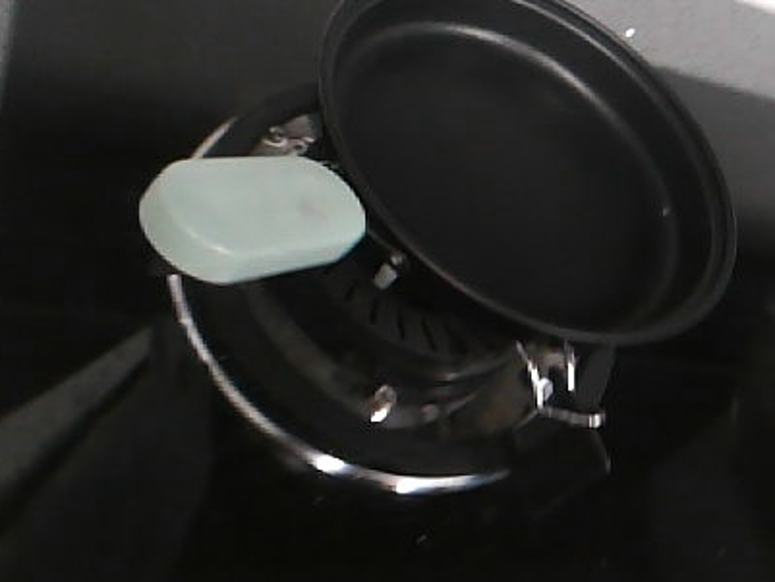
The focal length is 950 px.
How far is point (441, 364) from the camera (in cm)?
33.2
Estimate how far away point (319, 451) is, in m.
0.320
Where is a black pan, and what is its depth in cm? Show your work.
Location: (516, 145)
Endpoints: (331, 22), (721, 290)
Size in the image = √((721 − 331)² + (290 − 22)²) = 473 px
Real size ≈ 16.5 cm
Distance = focal length × real size / size in the image = 950 × 16.5 / 473 = 33.1 cm
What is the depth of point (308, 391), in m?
0.321
